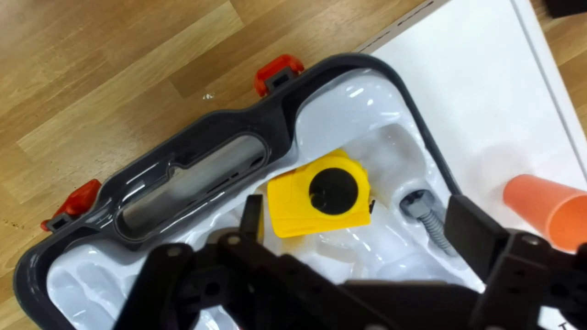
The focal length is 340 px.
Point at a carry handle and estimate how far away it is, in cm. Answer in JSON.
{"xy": [187, 144], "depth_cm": 18.7}
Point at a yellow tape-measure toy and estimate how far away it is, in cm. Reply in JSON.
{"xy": [305, 201], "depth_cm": 19.7}
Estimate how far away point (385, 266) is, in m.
0.246
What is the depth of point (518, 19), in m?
0.225
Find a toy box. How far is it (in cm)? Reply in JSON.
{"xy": [270, 126], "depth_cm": 18.8}
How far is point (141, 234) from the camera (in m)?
0.203
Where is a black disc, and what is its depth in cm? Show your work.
Pixel: (335, 191)
Opposite edges: (309, 191), (357, 191)
Size in the image = 357 - 309 = 48 px
Physical size ~ 3.0 cm
Distance = focal length * physical size / size in the image = 340 * 3.0 / 48 = 21.2 cm
